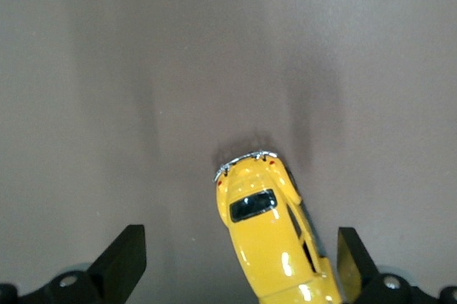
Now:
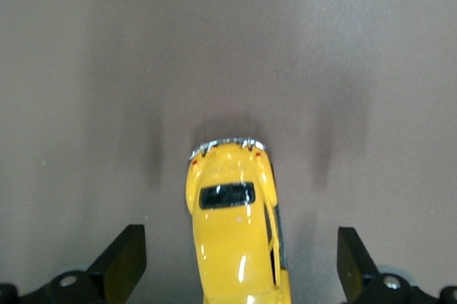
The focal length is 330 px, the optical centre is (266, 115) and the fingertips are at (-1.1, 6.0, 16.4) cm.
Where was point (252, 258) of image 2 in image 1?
[288, 254]
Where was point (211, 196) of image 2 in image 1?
[241, 208]
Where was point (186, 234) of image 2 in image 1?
[230, 246]
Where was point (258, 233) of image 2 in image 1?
[286, 232]
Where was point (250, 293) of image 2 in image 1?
[294, 285]
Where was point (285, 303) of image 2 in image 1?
[331, 287]
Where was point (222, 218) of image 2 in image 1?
[254, 226]
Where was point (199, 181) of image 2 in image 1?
[227, 198]
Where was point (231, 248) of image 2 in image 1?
[267, 250]
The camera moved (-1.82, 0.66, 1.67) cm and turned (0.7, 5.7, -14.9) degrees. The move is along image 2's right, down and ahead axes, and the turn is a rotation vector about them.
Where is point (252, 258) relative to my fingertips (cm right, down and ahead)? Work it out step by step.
In image 1: (288, 254)
Lens distortion: small
Corrected for the turn = (288, 254) rotated by (-0.7, -5.7, 14.9) degrees = (218, 256)
Parallax in x = 218 − 252 = -34 px
Pixels from centre = 218 − 266 = -48 px
Depth = (focal length × move right − pixels from centre × move ahead) ÷ parallax = (330 × (-1.82) − (-48) × 1.67) ÷ (-34) = (-600.6 − (-80.16)) ÷ (-34) = -520.44 ÷ (-34) = 15.3 cm
Right of the camera = (x − centre x) × depth ÷ focal length = (252 − 266) × 15.3 ÷ 330 = -0.6 cm
Down from the camera = (y − centre y) × depth ÷ focal length = (258 − 115) × 15.3 ÷ 330 = 6.6 cm
Offset = (right, down, depth) − fingertips = (-0.6, 6.6, 15.3) − (-1.1, 6.0, 16.4) = (0.5, 0.6, -1.1) cm
Between the fingers? yes
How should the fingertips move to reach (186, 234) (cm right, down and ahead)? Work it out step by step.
In image 1: (230, 246)
Lens distortion: small
Corrected for the turn = (230, 246) rotated by (-0.7, -5.7, 14.9) degrees = (162, 235)
Parallax in x = 162 − 186 = -24 px
Pixels from centre = 162 − 266 = -104 px
Depth = (focal length × move right − pixels from centre × move ahead) ÷ parallax = (330 × (-1.82) − (-104) × 1.67) ÷ (-24) = (-600.6 − (-173.68)) ÷ (-24) = -426.92 ÷ (-24) = 17.8 cm
Right of the camera = (x − centre x) × depth ÷ focal length = (186 − 266) × 17.8 ÷ 330 = -4.3 cm
Down from the camera = (y − centre y) × depth ÷ focal length = (234 − 115) × 17.8 ÷ 330 = 6.4 cm
Offset = (right, down, depth) − fingertips = (-4.3, 6.4, 17.8) − (-1.1, 6.0, 16.4) = (-3.2, 0.4, 1.4) cm
Between the fingers? maybe
